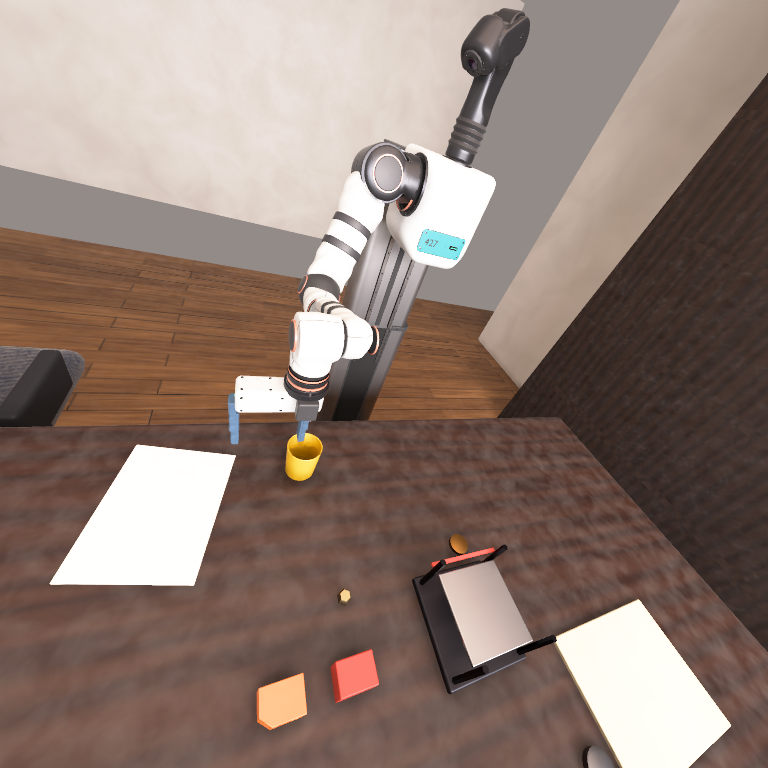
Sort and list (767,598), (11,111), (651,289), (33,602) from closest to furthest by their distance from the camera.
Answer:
(33,602) → (767,598) → (651,289) → (11,111)

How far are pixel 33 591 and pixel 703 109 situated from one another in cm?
316.8

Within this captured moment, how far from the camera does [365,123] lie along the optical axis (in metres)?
3.472

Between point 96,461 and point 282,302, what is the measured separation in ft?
7.439

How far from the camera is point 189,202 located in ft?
11.468

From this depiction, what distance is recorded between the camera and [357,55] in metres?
3.092

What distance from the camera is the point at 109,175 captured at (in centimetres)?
316.0

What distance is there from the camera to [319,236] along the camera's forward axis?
13.574 ft

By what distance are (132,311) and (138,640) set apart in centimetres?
218.3

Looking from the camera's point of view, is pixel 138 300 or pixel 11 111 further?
pixel 11 111

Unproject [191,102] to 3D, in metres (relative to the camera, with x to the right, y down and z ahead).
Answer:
(-1.825, -2.669, 2.983)

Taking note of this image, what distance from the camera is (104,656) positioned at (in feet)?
1.317

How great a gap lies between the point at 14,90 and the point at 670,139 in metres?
4.973

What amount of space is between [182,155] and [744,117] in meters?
4.205

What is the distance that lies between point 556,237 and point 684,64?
1041mm

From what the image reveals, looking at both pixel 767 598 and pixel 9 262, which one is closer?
pixel 767 598

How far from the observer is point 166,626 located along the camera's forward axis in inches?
17.29

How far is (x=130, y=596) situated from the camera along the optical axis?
0.450 metres

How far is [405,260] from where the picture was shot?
91.6 centimetres

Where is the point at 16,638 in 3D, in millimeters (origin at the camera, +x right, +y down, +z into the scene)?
(-455, 315, 390)

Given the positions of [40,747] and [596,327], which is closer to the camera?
[40,747]

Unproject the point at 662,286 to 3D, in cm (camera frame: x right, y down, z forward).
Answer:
(130.1, -45.5, 146.9)

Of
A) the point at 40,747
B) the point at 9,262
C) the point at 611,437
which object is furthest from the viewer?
the point at 9,262
